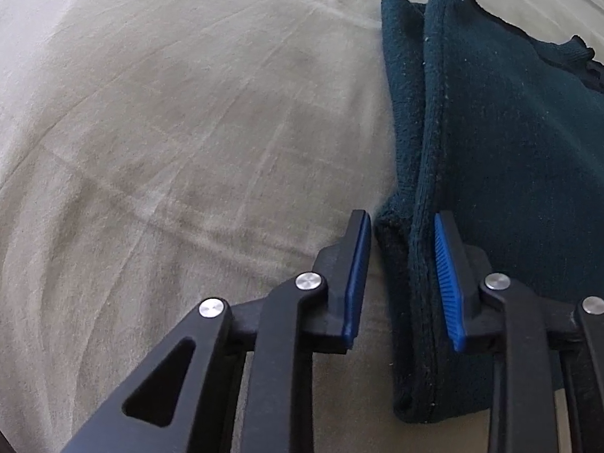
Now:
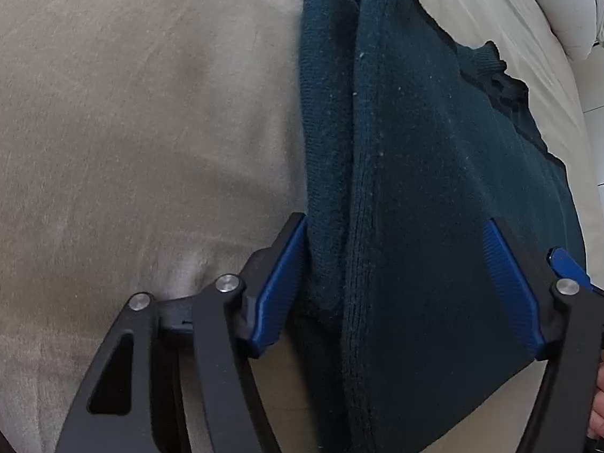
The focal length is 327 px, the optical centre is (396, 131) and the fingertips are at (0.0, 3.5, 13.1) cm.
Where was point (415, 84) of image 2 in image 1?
[480, 57]
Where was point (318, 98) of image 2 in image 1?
[395, 67]
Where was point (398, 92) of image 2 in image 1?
[465, 62]
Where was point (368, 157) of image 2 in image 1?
[435, 99]
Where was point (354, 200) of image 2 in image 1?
[425, 133]
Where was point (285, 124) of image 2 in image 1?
[378, 90]
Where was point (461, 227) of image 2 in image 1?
[551, 169]
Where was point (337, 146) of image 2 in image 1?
[412, 95]
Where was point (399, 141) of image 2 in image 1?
[472, 96]
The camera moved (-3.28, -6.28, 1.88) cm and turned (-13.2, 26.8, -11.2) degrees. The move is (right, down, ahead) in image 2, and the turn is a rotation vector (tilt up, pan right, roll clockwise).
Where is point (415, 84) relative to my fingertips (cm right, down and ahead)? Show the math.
In image 1: (480, 57)
Lens distortion: small
Corrected for the turn = (480, 57) rotated by (13.2, -26.8, 11.2) degrees = (347, -23)
Shift in y = -23 - 84 = -107 px
Pixels from centre = -23 - 131 = -154 px
Depth = (focal length × move down - pixels from centre × move ahead) / shift = (327 × (-6.28) - (-154) × 1.88) / (-107) = (-2053.56 - (-289.52)) / (-107) = -1764.04 / (-107) = 16.5 cm
Right of the camera = (x - centre x) × depth / focal length = (415 - 396) × 16.5 / 327 = 1.0 cm
Down from the camera = (y - centre y) × depth / focal length = (84 - 131) × 16.5 / 327 = -2.4 cm
From the fingertips = (right, down, depth) - fingertips = (1.0, -2.4, 16.5) - (0.0, 3.5, 13.1) = (1.0, -5.9, 3.4) cm
Would closing now pinch that exact spot? no
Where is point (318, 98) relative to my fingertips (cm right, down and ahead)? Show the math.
In image 1: (395, 67)
Lens distortion: small
Corrected for the turn = (395, 67) rotated by (13.2, -26.8, 11.2) degrees = (247, -46)
Shift in y = -46 - 98 = -144 px
Pixels from centre = -46 - 131 = -177 px
Depth = (focal length × move down - pixels from centre × move ahead) / shift = (327 × (-6.28) - (-177) × 1.88) / (-144) = (-2053.56 - (-332.76)) / (-144) = -1720.8 / (-144) = 11.9 cm
Right of the camera = (x - centre x) × depth / focal length = (318 - 396) × 11.9 / 327 = -2.8 cm
Down from the camera = (y - centre y) × depth / focal length = (98 - 131) × 11.9 / 327 = -1.2 cm
From the fingertips = (right, down, depth) - fingertips = (-2.8, -1.2, 11.9) - (0.0, 3.5, 13.1) = (-2.8, -4.7, -1.2) cm
Would closing now pinch that exact spot? no
